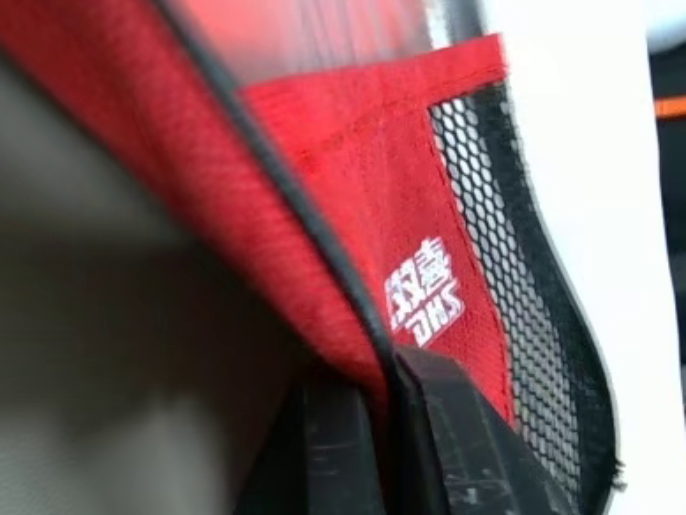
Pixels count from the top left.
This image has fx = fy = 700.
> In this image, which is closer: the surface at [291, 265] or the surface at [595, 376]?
The surface at [291, 265]
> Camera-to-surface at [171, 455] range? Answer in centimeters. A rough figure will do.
Approximately 10 cm
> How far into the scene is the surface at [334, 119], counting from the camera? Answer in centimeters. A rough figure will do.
Approximately 11 cm
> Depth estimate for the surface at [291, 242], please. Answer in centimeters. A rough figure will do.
Approximately 7 cm
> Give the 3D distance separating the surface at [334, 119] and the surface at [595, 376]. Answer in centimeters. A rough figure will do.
Approximately 13 cm
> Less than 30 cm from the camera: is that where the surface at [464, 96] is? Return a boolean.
True
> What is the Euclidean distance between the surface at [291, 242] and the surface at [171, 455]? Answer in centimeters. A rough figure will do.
Approximately 5 cm
